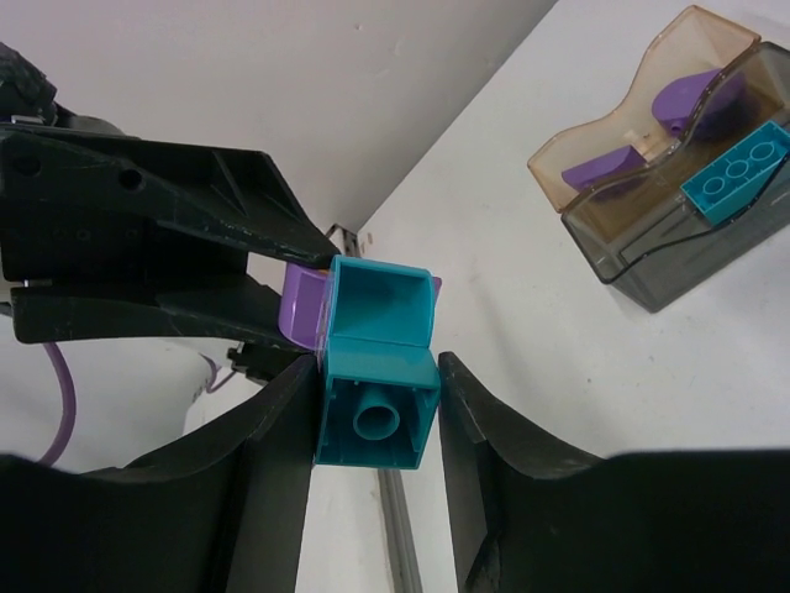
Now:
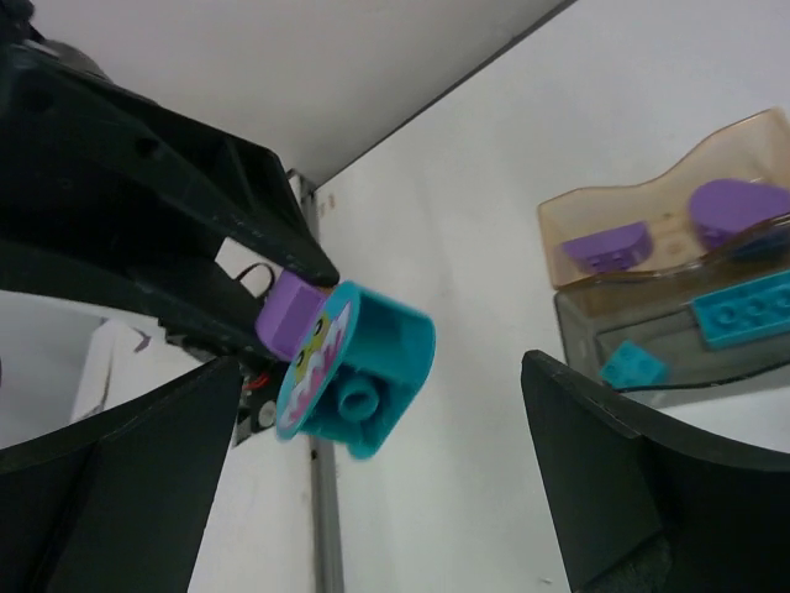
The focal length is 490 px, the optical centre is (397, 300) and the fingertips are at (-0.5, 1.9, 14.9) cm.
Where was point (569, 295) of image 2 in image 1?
[574, 213]
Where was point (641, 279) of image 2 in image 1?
[632, 183]
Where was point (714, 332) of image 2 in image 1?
[707, 204]
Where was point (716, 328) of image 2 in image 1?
[709, 200]
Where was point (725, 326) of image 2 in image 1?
[716, 196]
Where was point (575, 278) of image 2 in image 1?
[573, 196]
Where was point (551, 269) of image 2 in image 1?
[550, 198]
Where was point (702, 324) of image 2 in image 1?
[696, 201]
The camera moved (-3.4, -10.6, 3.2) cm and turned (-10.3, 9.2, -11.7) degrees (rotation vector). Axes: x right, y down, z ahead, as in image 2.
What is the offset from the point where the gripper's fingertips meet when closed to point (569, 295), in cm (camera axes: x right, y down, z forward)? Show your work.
Match in image 1: (574, 213)
Lens distortion: small
With the camera's turn undone = (574, 213) rotated by (10.3, -9.2, 11.7) degrees = (518, 156)
Disparity in y = 156 - 295 = -139 px
Pixels from centre = 156 - 300 = -144 px
Depth = (focal length * move down - pixels from centre * move ahead) / disparity = (490 * (-10.6) - (-144) * 3.2) / (-139) = (-5194 - (-460.8)) / (-139) = -4733.2 / (-139) = 34.1 cm
Right of the camera = (x - centre x) * depth / focal length = (569 - 397) * 34.1 / 490 = 12.0 cm
Down from the camera = (y - centre y) * depth / focal length = (295 - 300) * 34.1 / 490 = -0.3 cm
From the fingertips = (right, down, depth) - fingertips = (12.0, -0.3, 34.1) - (-0.5, 1.9, 14.9) = (12.5, -2.2, 19.2) cm
Is that point where the fingertips would close? no
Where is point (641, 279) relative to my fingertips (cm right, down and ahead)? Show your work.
Match in image 1: (632, 183)
Lens distortion: small
With the camera's turn undone = (632, 183) rotated by (10.3, -9.2, 11.7) degrees = (578, 139)
Disparity in y = 139 - 279 = -140 px
Pixels from centre = 139 - 300 = -161 px
Depth = (focal length * move down - pixels from centre * move ahead) / disparity = (490 * (-10.6) - (-161) * 3.2) / (-140) = (-5194 - (-515.2)) / (-140) = -4678.8 / (-140) = 33.4 cm
Right of the camera ≈ 16.8 cm
Down from the camera ≈ -1.4 cm
From the fingertips = (right, down, depth) - fingertips = (16.8, -1.4, 33.4) - (-0.5, 1.9, 14.9) = (17.3, -3.3, 18.5) cm
Is that point where the fingertips would close? no
